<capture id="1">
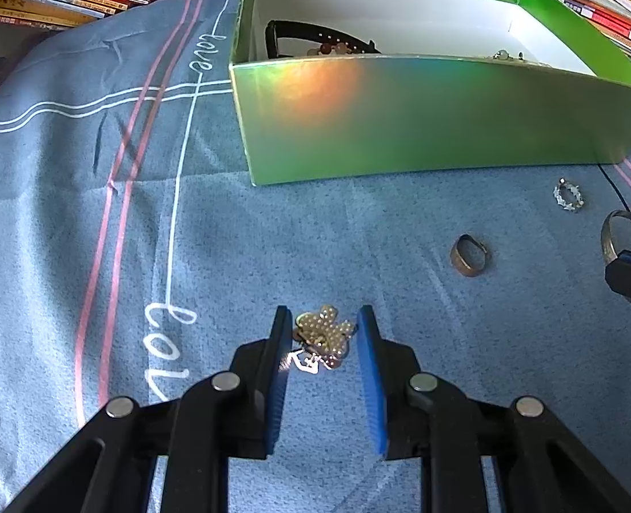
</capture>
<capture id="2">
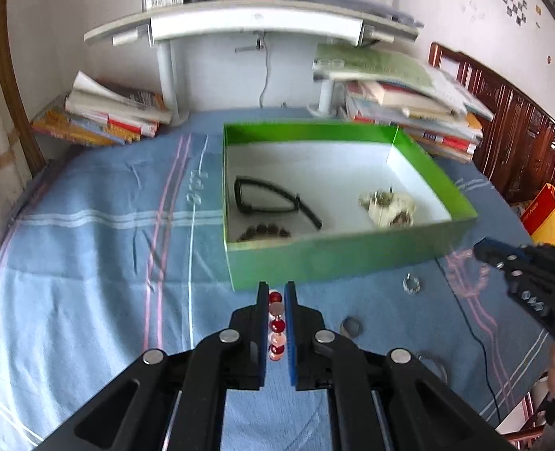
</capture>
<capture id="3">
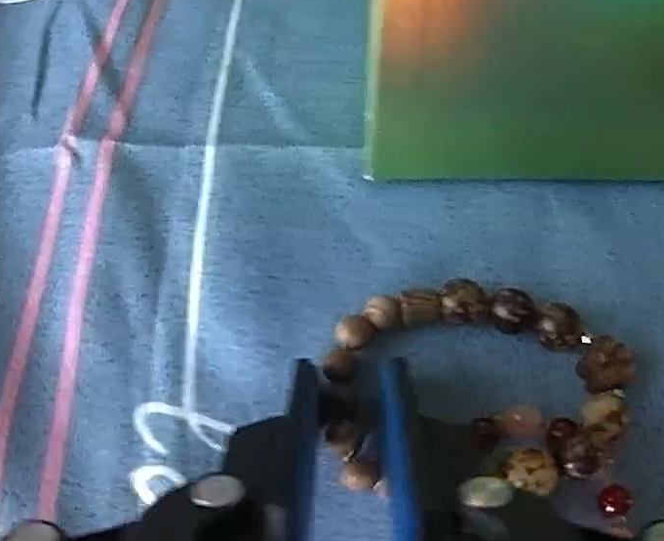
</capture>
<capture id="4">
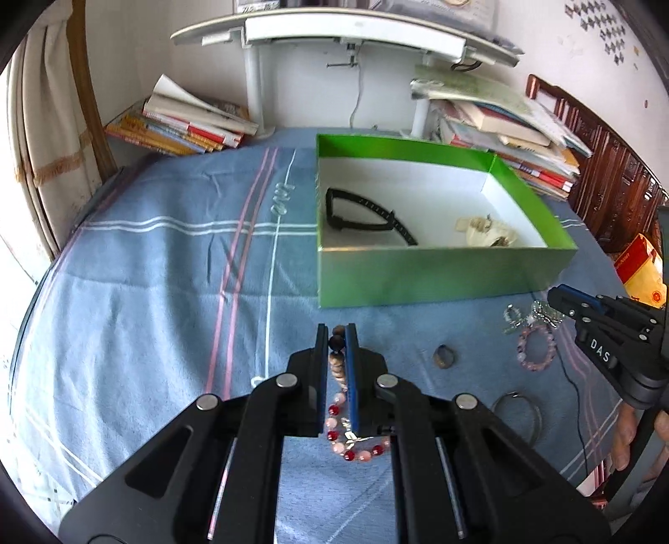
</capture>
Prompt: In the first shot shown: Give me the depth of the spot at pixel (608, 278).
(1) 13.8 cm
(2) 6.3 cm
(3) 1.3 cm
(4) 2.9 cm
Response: (1) 13.8 cm

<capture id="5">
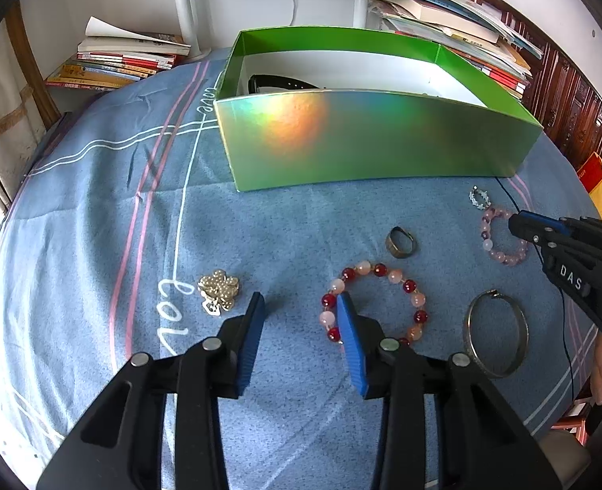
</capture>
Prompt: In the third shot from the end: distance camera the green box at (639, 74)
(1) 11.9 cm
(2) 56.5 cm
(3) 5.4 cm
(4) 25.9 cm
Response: (1) 11.9 cm

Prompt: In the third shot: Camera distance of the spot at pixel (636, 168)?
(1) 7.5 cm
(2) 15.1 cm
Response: (2) 15.1 cm

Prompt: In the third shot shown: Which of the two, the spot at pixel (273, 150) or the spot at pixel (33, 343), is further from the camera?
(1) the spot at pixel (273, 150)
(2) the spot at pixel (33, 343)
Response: (1) the spot at pixel (273, 150)

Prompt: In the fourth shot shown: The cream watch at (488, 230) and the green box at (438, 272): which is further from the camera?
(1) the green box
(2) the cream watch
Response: (2) the cream watch

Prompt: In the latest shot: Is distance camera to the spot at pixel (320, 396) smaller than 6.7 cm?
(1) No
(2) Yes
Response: (1) No

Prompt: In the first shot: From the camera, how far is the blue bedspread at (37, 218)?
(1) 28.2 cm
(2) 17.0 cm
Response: (2) 17.0 cm

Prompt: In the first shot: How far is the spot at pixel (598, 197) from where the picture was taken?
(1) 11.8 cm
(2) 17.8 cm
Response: (2) 17.8 cm

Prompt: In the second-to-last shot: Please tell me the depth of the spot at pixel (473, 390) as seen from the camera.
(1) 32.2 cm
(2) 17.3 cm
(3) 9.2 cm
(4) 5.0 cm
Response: (2) 17.3 cm

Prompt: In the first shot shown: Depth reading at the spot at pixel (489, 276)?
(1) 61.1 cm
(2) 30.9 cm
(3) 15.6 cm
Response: (3) 15.6 cm

